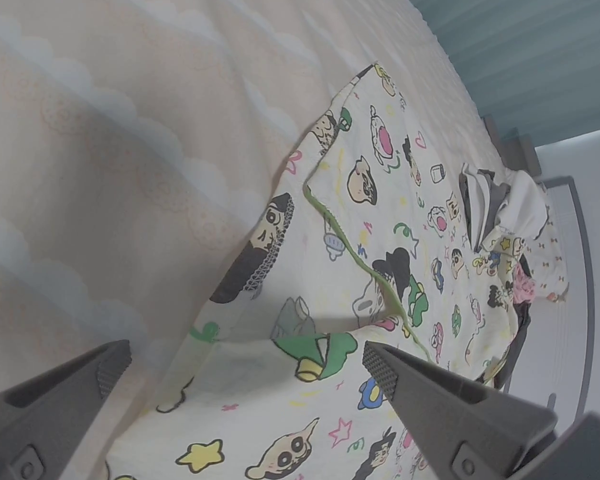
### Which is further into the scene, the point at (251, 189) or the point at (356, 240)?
The point at (356, 240).

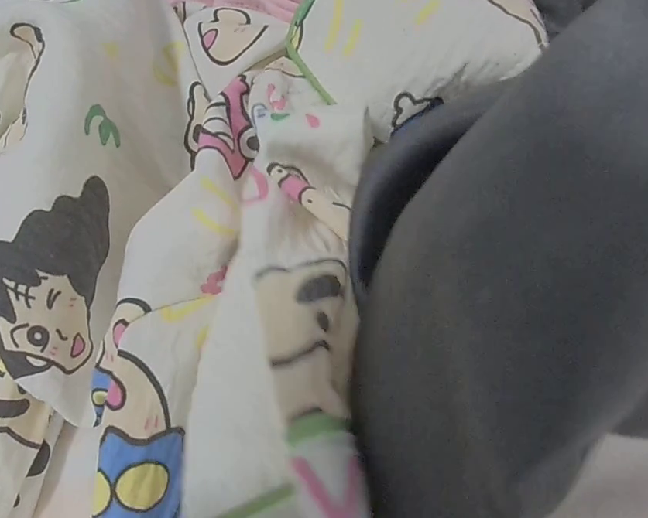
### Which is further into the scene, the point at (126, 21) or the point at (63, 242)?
The point at (126, 21).

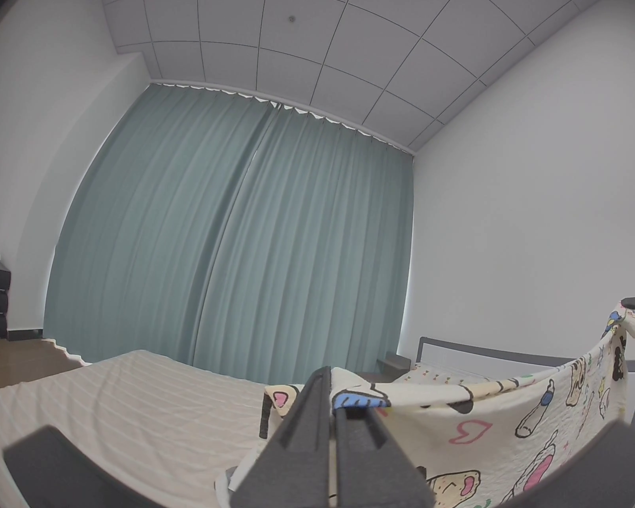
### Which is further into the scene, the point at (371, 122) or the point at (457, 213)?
The point at (371, 122).

